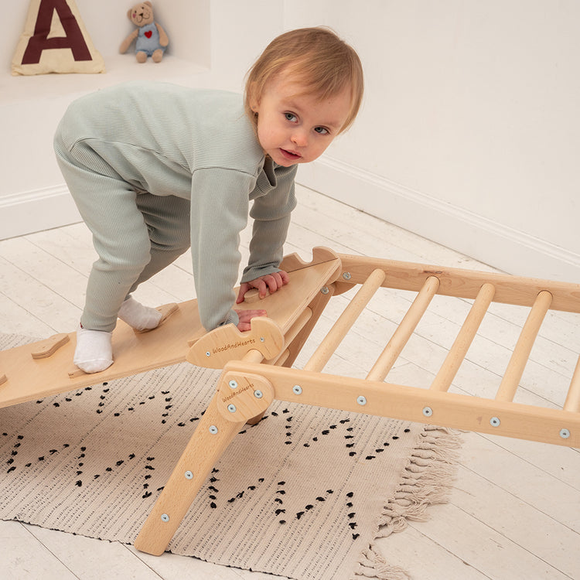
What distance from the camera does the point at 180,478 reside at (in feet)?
3.94

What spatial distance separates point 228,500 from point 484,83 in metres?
1.39

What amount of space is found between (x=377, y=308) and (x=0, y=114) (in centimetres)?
121

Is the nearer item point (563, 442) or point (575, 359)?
point (563, 442)

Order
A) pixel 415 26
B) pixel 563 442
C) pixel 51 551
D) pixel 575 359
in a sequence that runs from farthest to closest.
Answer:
pixel 415 26 → pixel 575 359 → pixel 51 551 → pixel 563 442

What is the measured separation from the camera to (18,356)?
146cm

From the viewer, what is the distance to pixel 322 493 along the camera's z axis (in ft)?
4.57

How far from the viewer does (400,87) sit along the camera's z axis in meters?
2.37

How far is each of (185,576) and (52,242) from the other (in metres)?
1.39

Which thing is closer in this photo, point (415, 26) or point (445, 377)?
point (445, 377)

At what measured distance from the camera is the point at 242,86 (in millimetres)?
2553

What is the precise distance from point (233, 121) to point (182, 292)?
0.91 metres

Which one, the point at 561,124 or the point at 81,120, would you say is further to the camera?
the point at 561,124

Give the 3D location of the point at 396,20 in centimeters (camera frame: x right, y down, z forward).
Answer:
(32, -82, 230)

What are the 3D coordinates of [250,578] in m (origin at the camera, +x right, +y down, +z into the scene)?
(-0.06, 0.46, 1.21)

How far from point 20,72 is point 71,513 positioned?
1.62 metres

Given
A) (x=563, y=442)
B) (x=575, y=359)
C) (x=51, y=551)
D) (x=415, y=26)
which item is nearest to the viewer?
(x=563, y=442)

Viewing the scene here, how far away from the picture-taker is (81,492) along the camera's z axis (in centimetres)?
138

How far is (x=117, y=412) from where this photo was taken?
160 cm

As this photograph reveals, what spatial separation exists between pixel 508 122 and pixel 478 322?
3.11 feet

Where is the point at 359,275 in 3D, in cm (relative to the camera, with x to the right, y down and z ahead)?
(14, -3, 152)

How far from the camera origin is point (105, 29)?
2.63 metres

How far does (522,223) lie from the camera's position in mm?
2166
